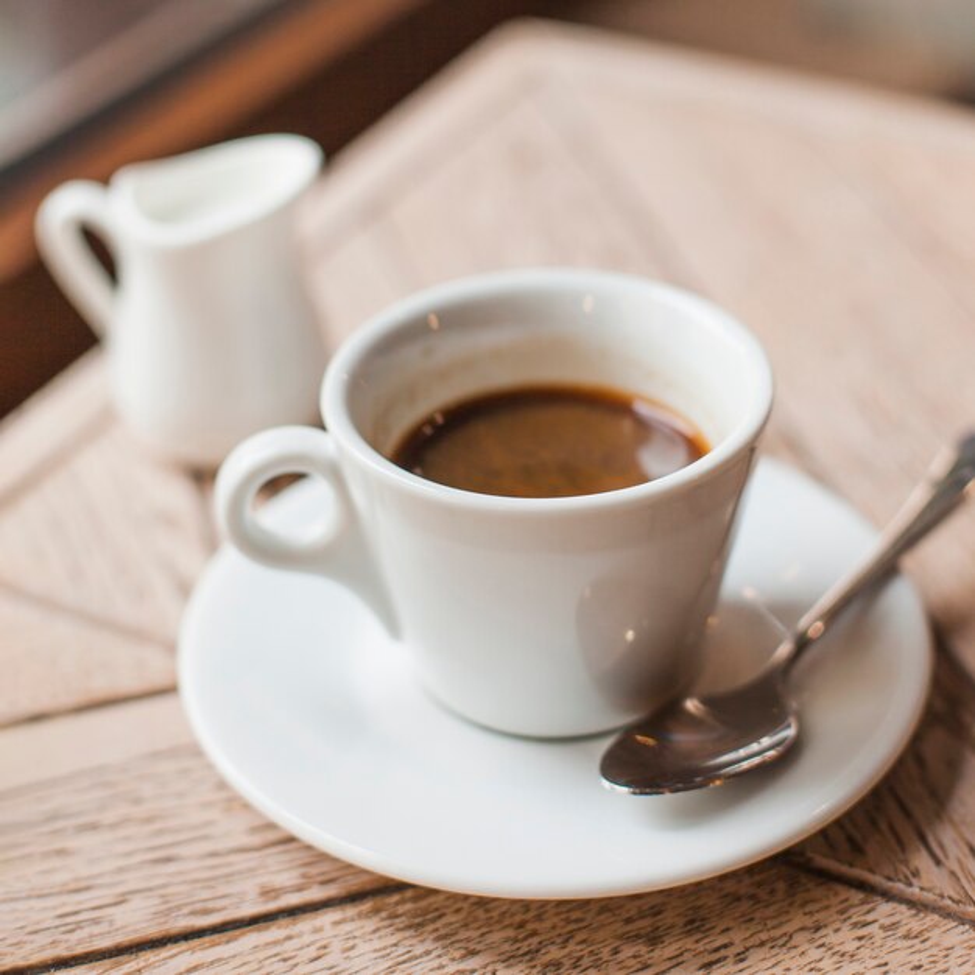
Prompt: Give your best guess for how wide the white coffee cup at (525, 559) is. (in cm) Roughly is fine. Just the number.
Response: 8

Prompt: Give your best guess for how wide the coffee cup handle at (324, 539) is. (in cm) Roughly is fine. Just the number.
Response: 2

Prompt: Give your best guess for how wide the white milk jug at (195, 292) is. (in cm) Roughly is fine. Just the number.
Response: 7

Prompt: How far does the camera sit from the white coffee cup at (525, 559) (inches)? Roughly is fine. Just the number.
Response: 12

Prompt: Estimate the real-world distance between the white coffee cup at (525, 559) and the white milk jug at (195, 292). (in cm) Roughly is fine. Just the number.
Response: 14

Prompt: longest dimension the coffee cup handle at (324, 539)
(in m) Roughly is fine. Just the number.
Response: 0.05

